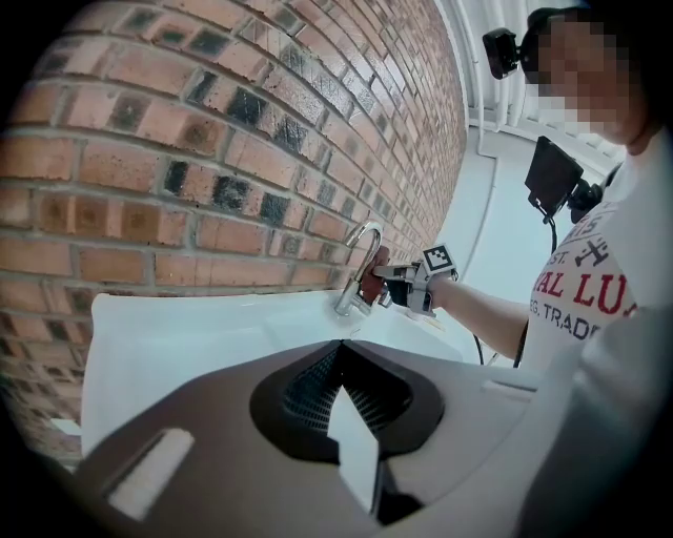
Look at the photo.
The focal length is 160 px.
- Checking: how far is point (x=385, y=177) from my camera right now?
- 42.1 cm or so.
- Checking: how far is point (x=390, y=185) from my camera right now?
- 45.9 cm or so.
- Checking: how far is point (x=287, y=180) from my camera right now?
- 23.9 cm or so.
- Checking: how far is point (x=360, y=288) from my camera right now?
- 41.1 cm or so.
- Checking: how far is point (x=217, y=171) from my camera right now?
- 16.1 cm or so.
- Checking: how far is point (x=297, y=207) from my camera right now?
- 27.5 cm or so.
